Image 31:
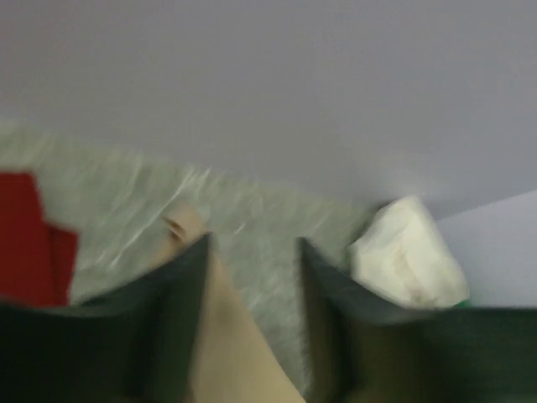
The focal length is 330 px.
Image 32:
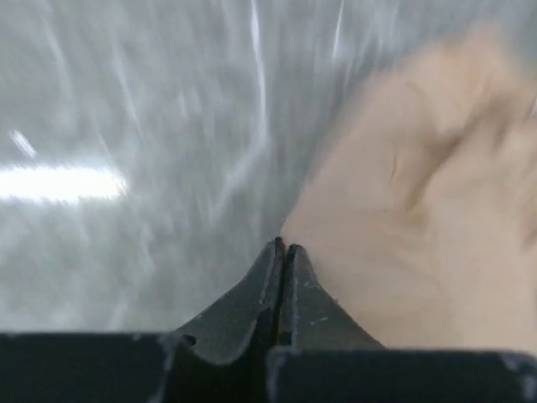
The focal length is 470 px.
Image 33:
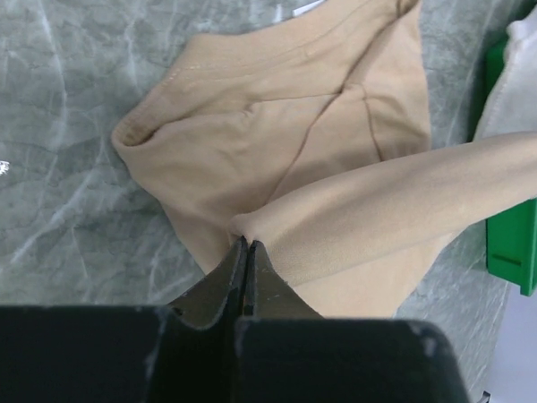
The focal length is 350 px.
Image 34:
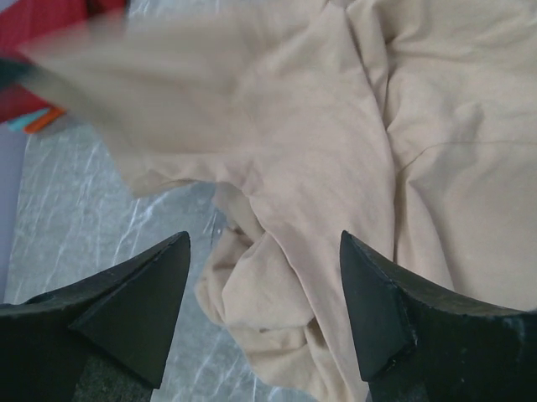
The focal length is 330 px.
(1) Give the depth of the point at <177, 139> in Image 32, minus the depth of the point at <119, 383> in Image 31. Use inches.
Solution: 9.6
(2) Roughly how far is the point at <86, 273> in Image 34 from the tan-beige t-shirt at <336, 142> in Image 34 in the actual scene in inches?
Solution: 16.8
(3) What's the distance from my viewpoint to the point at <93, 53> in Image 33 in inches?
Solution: 6.2
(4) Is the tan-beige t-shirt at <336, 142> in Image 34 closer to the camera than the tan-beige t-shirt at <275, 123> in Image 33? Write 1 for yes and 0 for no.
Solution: 0
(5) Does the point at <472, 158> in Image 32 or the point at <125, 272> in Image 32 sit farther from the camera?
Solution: point at <472, 158> in Image 32
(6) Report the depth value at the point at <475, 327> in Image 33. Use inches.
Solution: 22.9
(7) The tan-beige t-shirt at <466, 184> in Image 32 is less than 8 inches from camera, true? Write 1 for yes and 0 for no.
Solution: 0
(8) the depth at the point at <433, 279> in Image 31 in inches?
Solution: 28.7
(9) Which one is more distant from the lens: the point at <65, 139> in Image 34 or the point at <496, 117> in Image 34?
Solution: point at <65, 139> in Image 34
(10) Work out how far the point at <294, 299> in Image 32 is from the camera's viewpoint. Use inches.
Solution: 3.8
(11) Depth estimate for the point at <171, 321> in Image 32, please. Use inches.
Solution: 12.1
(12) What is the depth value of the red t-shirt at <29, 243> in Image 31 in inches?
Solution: 11.5
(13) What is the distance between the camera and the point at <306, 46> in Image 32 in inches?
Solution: 13.0
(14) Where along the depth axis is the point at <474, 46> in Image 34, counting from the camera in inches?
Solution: 9.8
